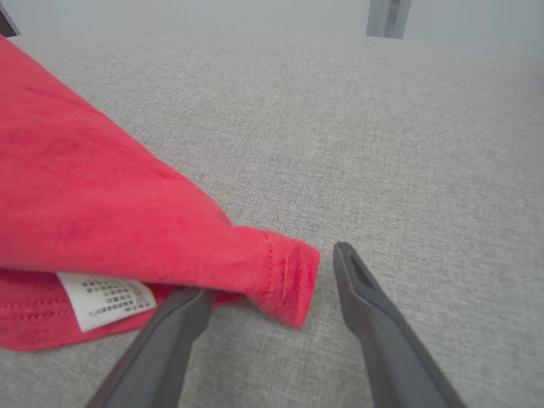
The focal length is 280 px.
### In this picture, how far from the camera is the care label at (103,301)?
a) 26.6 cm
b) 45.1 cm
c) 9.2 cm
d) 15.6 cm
c)

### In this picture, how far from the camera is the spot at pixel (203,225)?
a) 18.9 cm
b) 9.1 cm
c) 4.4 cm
b)

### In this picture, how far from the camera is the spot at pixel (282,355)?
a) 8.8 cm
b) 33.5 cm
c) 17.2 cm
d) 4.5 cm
a)

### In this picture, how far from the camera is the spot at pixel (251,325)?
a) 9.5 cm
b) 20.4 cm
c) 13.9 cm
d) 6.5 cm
a)

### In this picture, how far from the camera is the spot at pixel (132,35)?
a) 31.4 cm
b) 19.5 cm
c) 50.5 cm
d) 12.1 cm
a)

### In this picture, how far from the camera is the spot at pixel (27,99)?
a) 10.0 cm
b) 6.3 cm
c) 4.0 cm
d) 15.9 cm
a)

